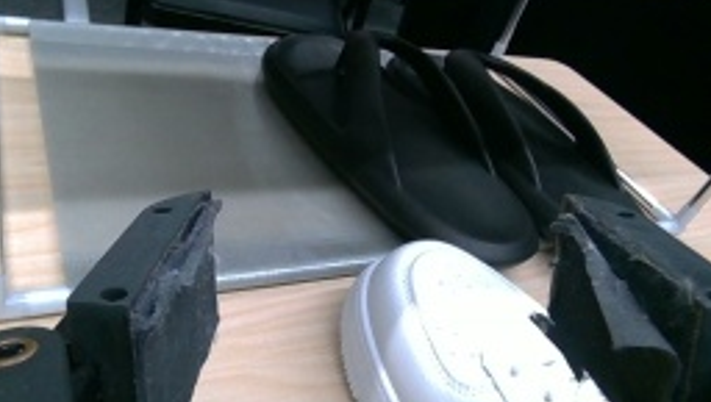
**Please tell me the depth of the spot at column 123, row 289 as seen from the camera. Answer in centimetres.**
7.0 cm.

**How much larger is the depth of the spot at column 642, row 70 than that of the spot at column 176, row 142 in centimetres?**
86.2 cm.

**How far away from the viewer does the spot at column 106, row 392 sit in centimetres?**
6.9 cm.

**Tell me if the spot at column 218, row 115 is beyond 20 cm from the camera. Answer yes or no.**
Yes.

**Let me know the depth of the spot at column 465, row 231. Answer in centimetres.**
33.8 cm.

